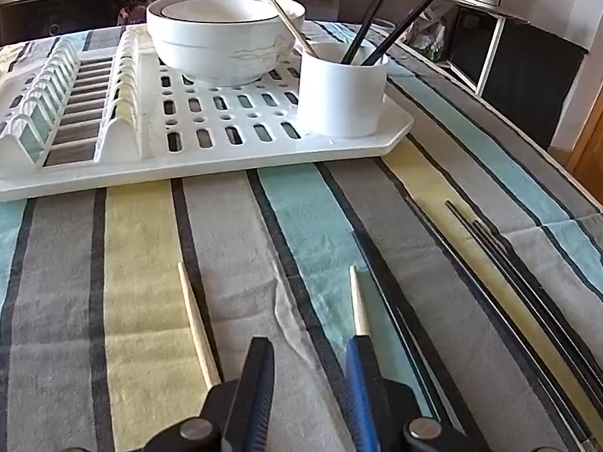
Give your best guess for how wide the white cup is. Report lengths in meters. ~0.065 m
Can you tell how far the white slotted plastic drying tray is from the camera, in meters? ~0.281 m
